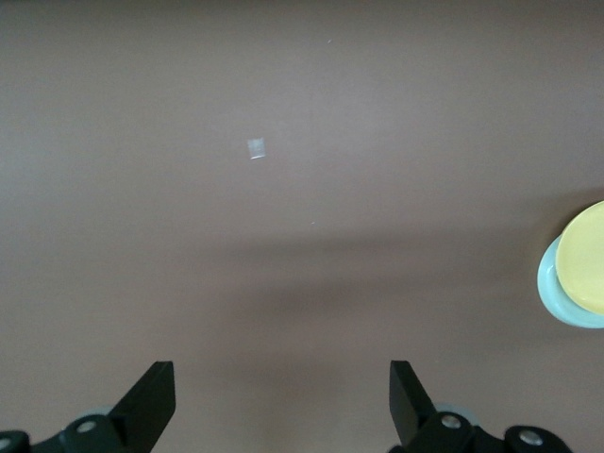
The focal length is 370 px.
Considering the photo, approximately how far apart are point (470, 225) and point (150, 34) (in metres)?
0.584

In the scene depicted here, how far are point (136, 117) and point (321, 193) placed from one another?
320 millimetres

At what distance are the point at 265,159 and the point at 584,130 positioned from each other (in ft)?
1.613

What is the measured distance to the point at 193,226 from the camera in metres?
0.607

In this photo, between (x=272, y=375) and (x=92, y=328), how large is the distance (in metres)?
0.333

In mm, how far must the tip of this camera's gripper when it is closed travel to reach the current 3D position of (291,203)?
442

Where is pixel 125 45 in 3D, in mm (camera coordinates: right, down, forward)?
(-279, -287, 563)

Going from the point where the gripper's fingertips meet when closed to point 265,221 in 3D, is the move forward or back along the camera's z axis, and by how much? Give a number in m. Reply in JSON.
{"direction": "forward", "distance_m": 0.436}

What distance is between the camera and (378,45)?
1.792ft

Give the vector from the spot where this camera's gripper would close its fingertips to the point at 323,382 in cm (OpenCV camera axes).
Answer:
(4.3, 20.7, 48.2)

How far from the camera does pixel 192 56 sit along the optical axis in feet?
1.841

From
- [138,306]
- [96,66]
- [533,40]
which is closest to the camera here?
[533,40]

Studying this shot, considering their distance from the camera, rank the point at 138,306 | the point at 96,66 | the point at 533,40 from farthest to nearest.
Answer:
the point at 138,306 > the point at 96,66 > the point at 533,40

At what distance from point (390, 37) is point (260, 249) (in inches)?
15.15

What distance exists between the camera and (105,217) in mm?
612

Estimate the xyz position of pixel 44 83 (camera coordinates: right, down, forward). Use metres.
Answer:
(-0.415, -0.235, 0.579)

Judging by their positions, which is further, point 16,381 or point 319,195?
point 16,381

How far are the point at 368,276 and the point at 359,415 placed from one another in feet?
0.859

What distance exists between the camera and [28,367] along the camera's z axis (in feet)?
2.197

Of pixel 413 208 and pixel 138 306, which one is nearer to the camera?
pixel 413 208

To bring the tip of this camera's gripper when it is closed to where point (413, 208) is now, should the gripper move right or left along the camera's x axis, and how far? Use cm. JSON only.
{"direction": "right", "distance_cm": 18.5}

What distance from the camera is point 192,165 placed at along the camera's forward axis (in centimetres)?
59.0

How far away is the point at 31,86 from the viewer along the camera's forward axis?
58.0 centimetres

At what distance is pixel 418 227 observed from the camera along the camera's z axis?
591 mm

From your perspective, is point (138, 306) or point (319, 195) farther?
point (138, 306)

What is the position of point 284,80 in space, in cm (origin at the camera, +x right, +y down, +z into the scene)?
(-3.1, -23.1, 56.1)

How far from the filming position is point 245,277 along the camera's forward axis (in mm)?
619
